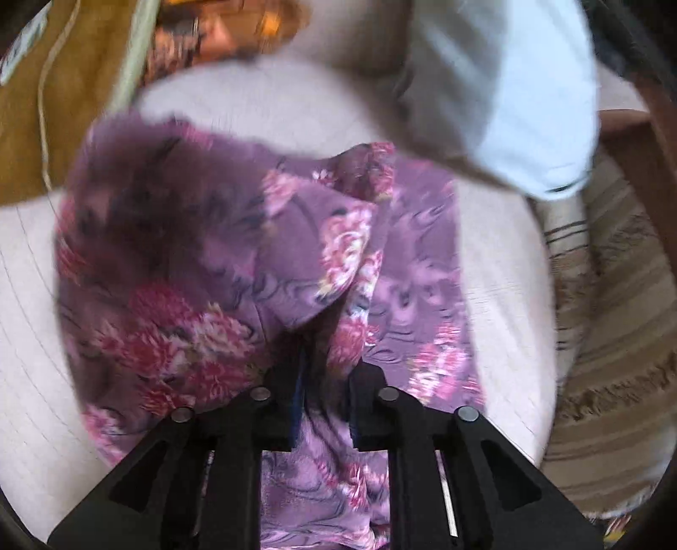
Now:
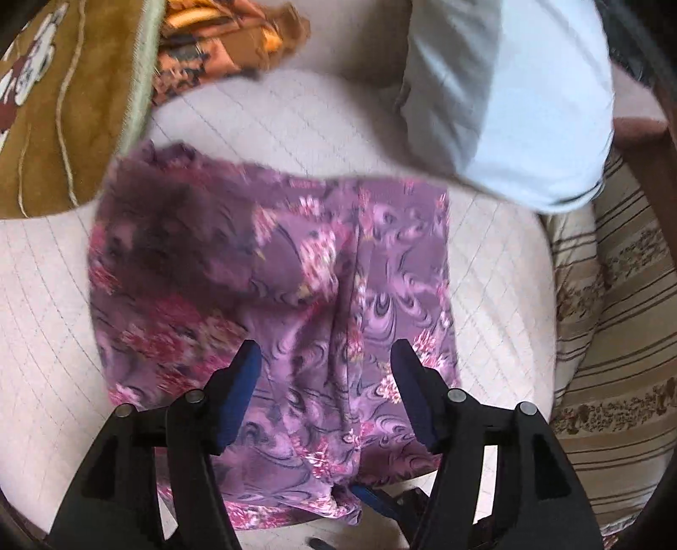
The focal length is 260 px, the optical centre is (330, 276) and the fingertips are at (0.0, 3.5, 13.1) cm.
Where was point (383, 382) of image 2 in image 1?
[411, 382]
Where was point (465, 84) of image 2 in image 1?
[477, 64]
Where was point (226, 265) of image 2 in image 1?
[225, 244]
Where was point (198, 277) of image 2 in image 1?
[189, 262]
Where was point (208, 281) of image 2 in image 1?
[203, 267]
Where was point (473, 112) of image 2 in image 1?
[485, 91]
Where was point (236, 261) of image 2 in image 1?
[239, 238]
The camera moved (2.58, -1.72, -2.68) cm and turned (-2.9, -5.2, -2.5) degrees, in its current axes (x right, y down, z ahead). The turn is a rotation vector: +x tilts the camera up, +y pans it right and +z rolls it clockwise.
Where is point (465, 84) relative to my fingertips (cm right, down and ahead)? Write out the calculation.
In image 1: (477, 64)
Lens distortion: too large to triangulate
Estimated depth ≈ 13.0 cm
Right of the camera ≈ 9.8 cm
Down from the camera ≈ -13.9 cm
From the fingertips = (right, down, depth) − fingertips = (9.8, -13.9, 13.0) − (0.0, 3.5, 13.1) = (9.8, -17.4, -0.1) cm
Would closing now pinch that exact spot? no
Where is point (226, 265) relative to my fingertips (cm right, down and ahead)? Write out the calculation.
In image 1: (225, 244)
Lens distortion: small
Corrected for the turn = (225, 244) rotated by (2.9, 5.2, 2.5) degrees = (253, 228)
Shift in y = 228 − 265 = -37 px
Pixels from centre = 228 − 276 = -48 px
Depth = (focal length × move down − pixels from centre × move ahead) / shift = (260 × (-1.72) − (-48) × (-2.68)) / (-37) = (-447.2 − 128.64) / (-37) = -575.84 / (-37) = 15.6 cm
Right of the camera ≈ -6.6 cm
Down from the camera ≈ -0.7 cm
From the fingertips = (right, down, depth) − fingertips = (-6.6, -0.7, 15.6) − (0.0, 3.5, 13.1) = (-6.6, -4.2, 2.5) cm
Would closing now pinch that exact spot? no
